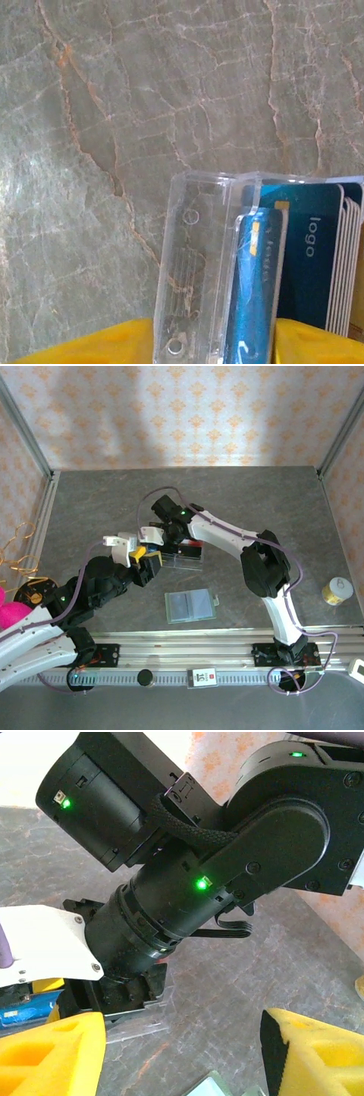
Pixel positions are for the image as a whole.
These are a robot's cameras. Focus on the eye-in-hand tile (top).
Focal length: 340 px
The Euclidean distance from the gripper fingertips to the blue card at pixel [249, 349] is 1.1 centimetres.
